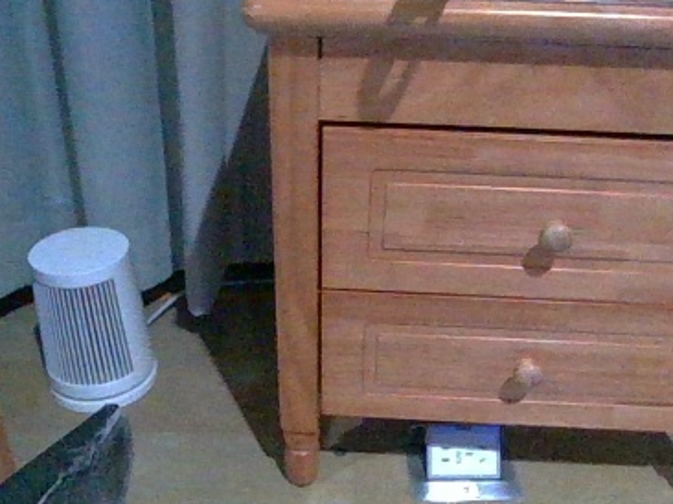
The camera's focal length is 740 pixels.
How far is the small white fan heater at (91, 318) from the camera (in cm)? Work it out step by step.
Actual size ≈ 11.8 cm
Opposite edges: (41, 330), (143, 306)
Apparent size = √((143 − 41)² + (330 − 306)²) = 105 px
Depth = focal length × actual size / apparent size = 740 × 11.8 / 105 = 83.2 cm
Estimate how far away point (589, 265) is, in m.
0.620
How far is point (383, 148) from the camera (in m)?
0.574
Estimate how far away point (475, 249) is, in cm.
61.6
